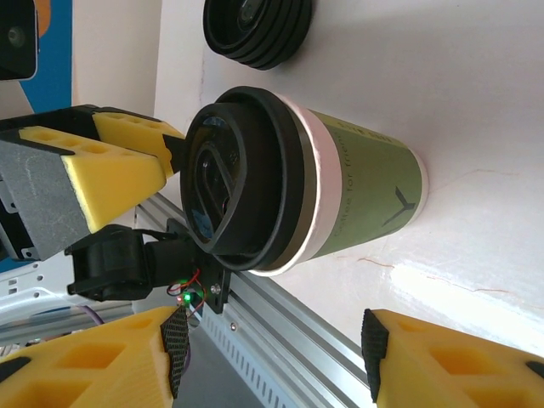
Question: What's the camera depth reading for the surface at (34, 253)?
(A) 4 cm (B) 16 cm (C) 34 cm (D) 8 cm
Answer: (B)

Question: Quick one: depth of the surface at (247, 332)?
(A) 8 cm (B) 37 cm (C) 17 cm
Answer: (B)

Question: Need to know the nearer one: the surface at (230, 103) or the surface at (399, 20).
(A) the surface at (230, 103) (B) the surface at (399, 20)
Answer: (A)

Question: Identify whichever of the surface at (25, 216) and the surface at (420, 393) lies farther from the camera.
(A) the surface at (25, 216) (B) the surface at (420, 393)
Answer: (A)

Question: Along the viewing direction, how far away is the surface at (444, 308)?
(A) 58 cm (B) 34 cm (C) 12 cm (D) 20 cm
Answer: (D)

